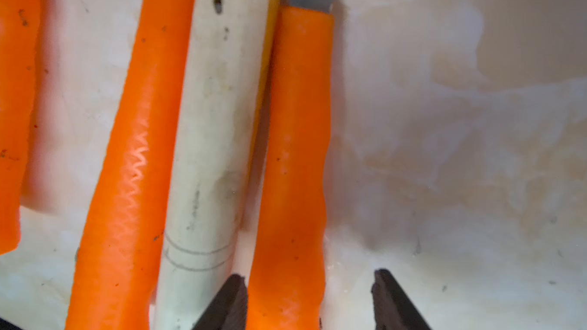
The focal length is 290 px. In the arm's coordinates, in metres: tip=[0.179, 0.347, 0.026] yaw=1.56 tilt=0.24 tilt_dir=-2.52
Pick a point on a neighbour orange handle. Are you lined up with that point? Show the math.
Neighbour orange handle: at (286, 286)
Spot straight below the gripper: (313, 288)
Error right in the image ≈ -0.008 m
Error up in the image ≈ 0.002 m
Image right, in the arm's axes = (cos(yaw), sin(yaw)) = (cos(1.56), sin(1.56)) = (0.011, 1.000)
Image up, in the arm's axes = (-sin(yaw), cos(yaw)) = (-1.000, 0.011)
Move = error right * image right + error up * image up = -0.008 * (0.011, 1.000) + 0.002 * (-1.000, 0.011) = (-0.002, -0.008) m
New position = tip + move = (0.179, 0.347) + (-0.002, -0.008) = (0.177, 0.339) m
Distance to move = sqrt((-0.002)^2 + (-0.008)^2) = 0.008 m
Lined up (within 0.02 m)? 0.008 < 0.02, so yes
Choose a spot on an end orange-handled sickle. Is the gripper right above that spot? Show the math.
End orange-handled sickle: at (119, 255)
Spot straight below the gripper: (313, 288)
Error right in the image ≈ -0.065 m
Error up in the image ≈ 0.008 m
Image right, in the arm's axes = (cos(yaw), sin(yaw)) = (cos(1.56), sin(1.56)) = (0.011, 1.000)
Image up, in the arm's axes = (-sin(yaw), cos(yaw)) = (-1.000, 0.011)
Move = error right * image right + error up * image up = -0.065 * (0.011, 1.000) + 0.008 * (-1.000, 0.011) = (-0.009, -0.065) m
New position = tip + move = (0.179, 0.347) + (-0.009, -0.065) = (0.170, 0.282) m
Distance to move = sqrt((-0.009)^2 + (-0.065)^2) = 0.066 m
Lined up (within 0.02 m)? 0.066 >= 0.02, so no
